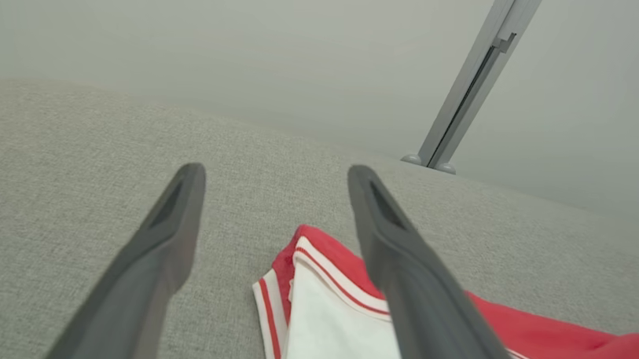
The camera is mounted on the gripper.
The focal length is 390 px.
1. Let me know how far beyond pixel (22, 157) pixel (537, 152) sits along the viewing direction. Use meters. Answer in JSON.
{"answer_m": 0.495}
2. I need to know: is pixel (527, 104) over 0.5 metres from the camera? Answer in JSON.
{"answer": true}
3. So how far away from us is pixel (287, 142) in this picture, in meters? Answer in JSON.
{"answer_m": 0.408}
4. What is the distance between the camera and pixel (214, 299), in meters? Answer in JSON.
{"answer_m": 0.219}
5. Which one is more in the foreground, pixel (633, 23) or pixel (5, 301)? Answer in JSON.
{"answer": "pixel (5, 301)"}
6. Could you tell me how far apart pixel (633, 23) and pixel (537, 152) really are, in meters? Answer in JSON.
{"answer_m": 0.261}
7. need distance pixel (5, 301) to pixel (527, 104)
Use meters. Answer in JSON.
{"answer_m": 0.778}
